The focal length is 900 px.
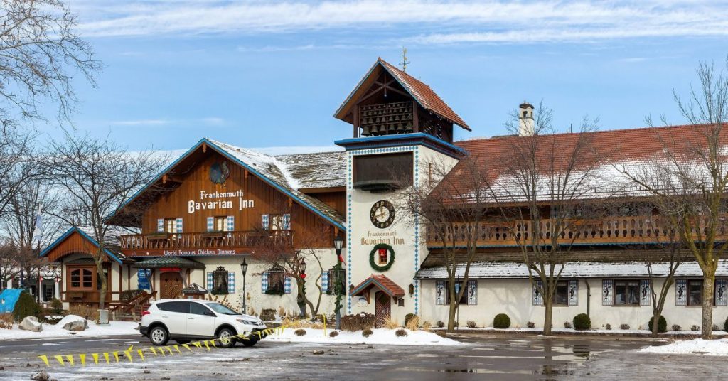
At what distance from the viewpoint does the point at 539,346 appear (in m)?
30.7

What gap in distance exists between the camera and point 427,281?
145 feet

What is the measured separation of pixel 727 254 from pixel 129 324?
94.6ft

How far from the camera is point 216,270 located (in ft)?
167

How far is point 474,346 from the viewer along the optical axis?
1216 inches

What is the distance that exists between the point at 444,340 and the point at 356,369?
37.1 feet

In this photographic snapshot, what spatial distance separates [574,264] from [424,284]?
7374mm

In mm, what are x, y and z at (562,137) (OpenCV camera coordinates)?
(10652, -2839, 48250)

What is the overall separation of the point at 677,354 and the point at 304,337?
13419 millimetres

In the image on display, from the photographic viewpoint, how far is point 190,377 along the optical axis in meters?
19.6

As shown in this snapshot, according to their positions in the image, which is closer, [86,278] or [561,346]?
[561,346]

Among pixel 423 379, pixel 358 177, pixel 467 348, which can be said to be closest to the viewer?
pixel 423 379

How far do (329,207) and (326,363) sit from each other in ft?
88.3

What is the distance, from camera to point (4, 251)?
77.6m

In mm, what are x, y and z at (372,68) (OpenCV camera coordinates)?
(448, -6142, 45344)

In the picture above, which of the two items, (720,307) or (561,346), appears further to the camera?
(720,307)

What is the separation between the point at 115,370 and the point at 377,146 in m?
26.1

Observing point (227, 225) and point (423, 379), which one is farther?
point (227, 225)

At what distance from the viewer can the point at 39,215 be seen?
1714 inches

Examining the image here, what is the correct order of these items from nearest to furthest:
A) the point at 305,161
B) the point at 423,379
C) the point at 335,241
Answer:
1. the point at 423,379
2. the point at 335,241
3. the point at 305,161

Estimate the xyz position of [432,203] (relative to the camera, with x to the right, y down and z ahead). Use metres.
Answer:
(3.17, 0.61, 41.56)

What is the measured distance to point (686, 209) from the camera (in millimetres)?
31578

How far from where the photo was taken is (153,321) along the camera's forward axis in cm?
2995
